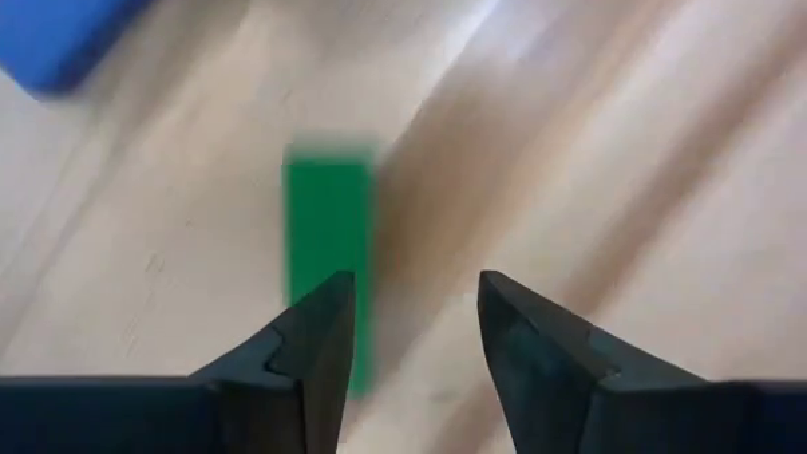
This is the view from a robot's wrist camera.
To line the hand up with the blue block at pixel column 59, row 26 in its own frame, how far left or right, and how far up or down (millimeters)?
Left by 92mm, up by 64mm.
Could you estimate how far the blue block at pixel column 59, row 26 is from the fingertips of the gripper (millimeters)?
114mm.
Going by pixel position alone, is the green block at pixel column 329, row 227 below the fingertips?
No.
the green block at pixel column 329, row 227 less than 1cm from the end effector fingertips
No.
